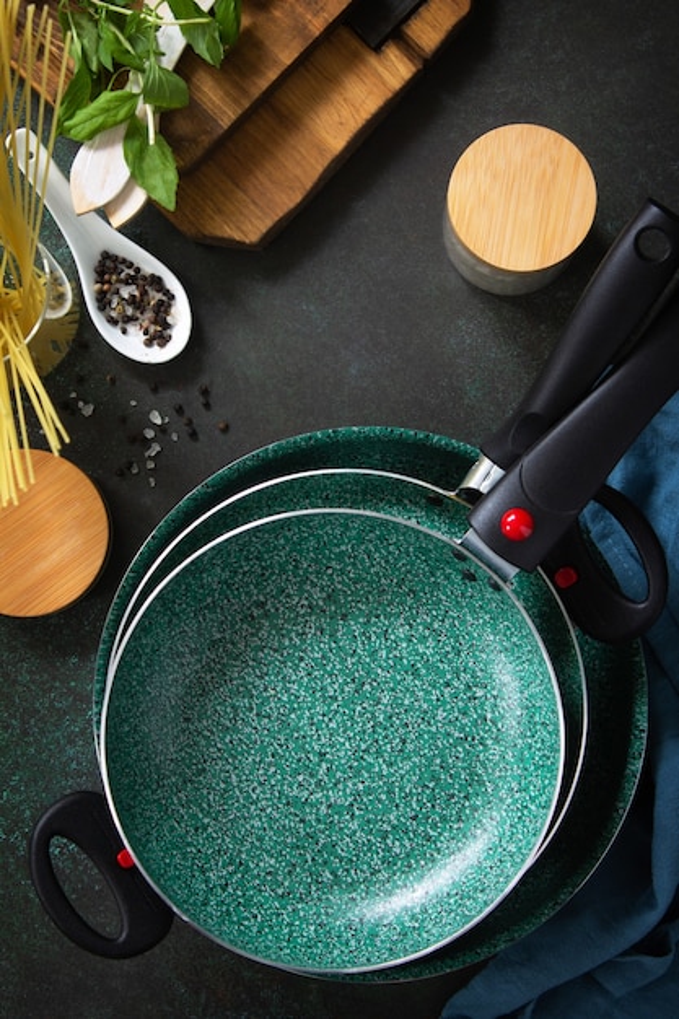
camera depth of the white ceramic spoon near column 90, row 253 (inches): 33
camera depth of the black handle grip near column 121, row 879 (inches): 30
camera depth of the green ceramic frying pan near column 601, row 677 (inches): 29
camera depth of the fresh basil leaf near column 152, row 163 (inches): 31
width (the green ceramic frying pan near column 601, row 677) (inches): 10
